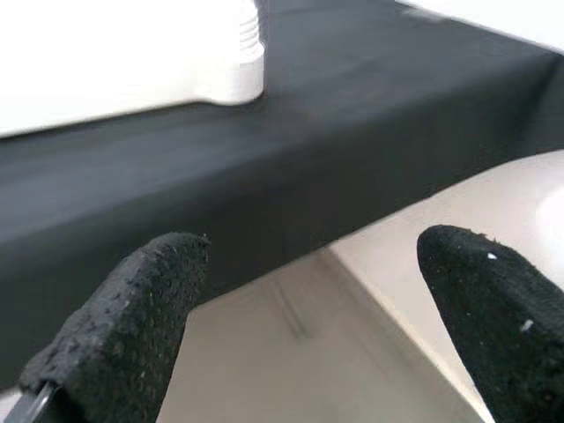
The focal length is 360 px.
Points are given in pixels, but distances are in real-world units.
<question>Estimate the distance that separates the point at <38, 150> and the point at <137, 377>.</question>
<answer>Approximately 24.9cm.</answer>
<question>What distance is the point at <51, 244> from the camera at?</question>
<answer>Approximately 20.1cm.</answer>
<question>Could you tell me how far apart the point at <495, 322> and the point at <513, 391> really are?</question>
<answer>Approximately 1.2cm.</answer>
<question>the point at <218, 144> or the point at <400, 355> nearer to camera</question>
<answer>The point at <218, 144>.</answer>
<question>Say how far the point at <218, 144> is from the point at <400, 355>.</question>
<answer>Approximately 71.9cm.</answer>
